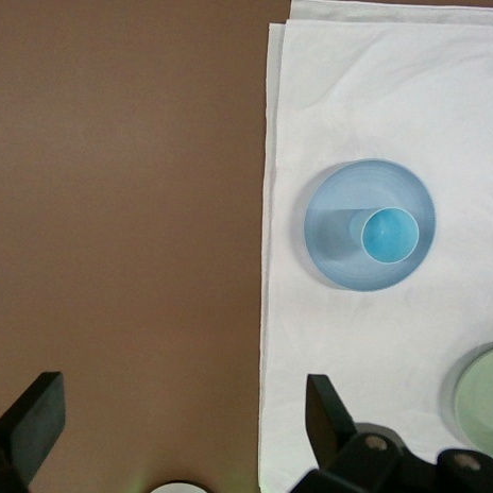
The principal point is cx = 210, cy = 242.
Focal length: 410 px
(1) With the camera at the origin and axes x right, y down, z forward, what are the coordinates of the cup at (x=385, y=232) in mm?
Solution: (256, -15, 602)
